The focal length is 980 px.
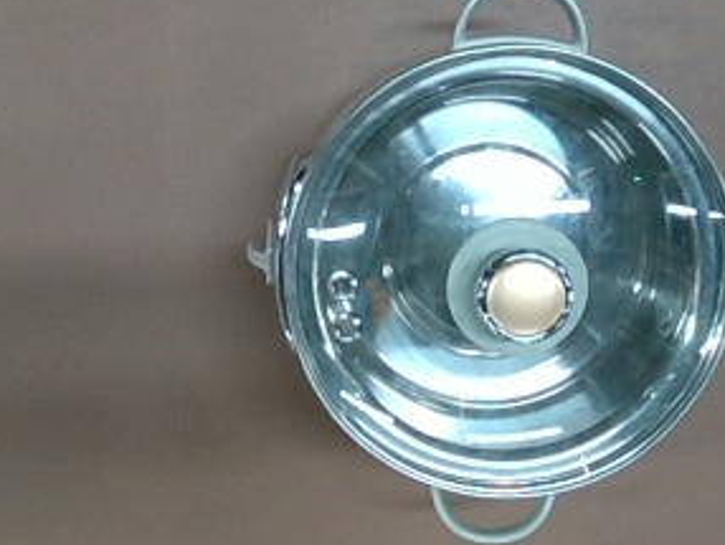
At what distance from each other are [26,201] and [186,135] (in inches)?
4.42

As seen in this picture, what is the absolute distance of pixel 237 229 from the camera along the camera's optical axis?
641mm

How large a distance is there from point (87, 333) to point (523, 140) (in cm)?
30.9

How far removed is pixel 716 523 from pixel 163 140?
451 mm

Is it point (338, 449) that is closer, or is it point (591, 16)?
point (591, 16)

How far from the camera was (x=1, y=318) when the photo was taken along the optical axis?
0.652m

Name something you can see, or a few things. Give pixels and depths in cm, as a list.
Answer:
- lidded steel pot [513,295]: 47.1 cm

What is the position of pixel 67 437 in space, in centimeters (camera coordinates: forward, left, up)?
(66.3, 19.7, -11.0)

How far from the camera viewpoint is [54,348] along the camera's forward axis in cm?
65.4

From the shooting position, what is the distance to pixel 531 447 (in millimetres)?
574

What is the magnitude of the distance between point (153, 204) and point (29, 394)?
153 millimetres

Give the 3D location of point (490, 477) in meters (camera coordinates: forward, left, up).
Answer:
(0.555, -0.073, -0.116)

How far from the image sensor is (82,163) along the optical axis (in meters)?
0.635

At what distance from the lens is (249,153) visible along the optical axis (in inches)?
24.91

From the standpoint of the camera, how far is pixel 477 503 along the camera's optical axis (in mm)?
661

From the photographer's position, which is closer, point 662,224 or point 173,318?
point 662,224

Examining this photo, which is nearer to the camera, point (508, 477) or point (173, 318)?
point (508, 477)

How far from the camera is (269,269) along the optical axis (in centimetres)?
55.7
